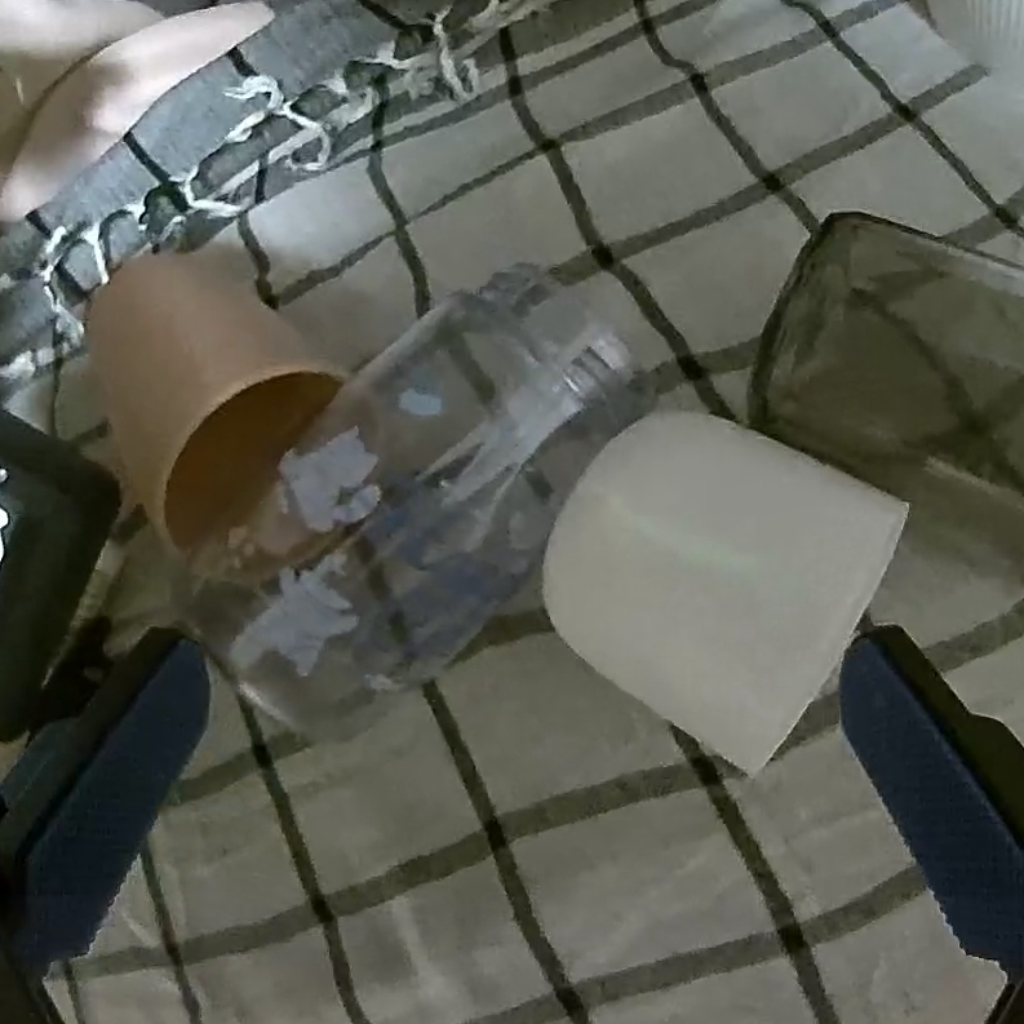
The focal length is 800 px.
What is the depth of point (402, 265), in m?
0.28
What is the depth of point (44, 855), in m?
0.06
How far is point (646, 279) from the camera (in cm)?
25.2
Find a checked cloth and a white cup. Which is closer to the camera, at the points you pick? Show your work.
Checked cloth: pixel (491, 947), depth ≈ 17.8 cm
White cup: pixel (713, 568), depth ≈ 14.7 cm
Comparison: 14.7 < 17.8
Closer to the camera: white cup
